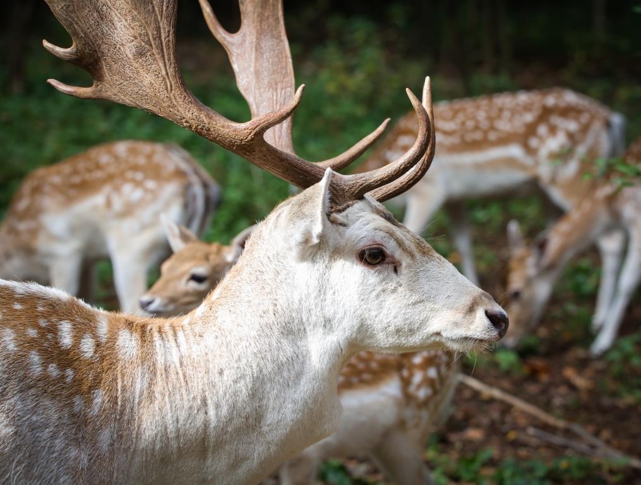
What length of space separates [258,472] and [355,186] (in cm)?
92

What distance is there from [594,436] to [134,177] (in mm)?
3610

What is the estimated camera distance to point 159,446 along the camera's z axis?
7.34ft

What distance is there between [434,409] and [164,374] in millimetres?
1843

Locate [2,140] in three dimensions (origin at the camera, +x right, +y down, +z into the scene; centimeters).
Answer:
(-335, -107, 821)

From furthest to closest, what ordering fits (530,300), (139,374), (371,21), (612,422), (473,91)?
(371,21) > (473,91) > (530,300) > (612,422) > (139,374)

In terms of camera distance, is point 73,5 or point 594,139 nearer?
point 73,5

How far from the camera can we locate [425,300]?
2.35 m

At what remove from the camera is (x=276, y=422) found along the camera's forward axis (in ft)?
7.60

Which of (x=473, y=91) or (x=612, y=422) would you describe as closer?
(x=612, y=422)

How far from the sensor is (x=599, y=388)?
18.1ft

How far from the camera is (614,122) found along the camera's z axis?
7.05m

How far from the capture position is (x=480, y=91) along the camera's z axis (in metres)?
11.4

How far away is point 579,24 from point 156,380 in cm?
1433

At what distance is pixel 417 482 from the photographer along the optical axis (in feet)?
11.8

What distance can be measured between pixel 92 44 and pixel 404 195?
455 centimetres

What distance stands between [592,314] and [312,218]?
5.07 meters

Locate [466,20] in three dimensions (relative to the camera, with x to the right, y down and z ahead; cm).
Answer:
(275, -418, 1468)

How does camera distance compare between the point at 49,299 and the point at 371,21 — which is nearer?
the point at 49,299

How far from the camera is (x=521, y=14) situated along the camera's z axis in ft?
52.0

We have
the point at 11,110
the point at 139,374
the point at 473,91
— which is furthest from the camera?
the point at 473,91

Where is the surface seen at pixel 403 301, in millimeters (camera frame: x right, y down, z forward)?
(248, 177, 2338)

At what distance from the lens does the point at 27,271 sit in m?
5.87
